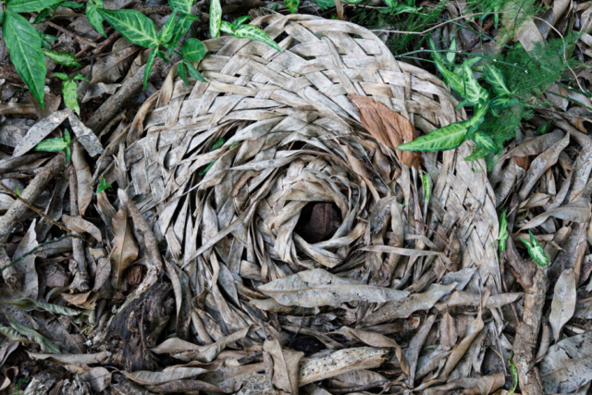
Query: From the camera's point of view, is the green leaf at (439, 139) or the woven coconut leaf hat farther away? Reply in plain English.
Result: Looks like the woven coconut leaf hat.
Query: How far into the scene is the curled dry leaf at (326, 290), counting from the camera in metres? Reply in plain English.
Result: Looks like 0.657 meters.
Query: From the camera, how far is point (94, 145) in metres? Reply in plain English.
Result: The camera is 0.690 meters from point (94, 145).
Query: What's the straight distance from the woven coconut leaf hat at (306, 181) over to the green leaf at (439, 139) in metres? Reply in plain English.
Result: That's roughly 0.183 meters.
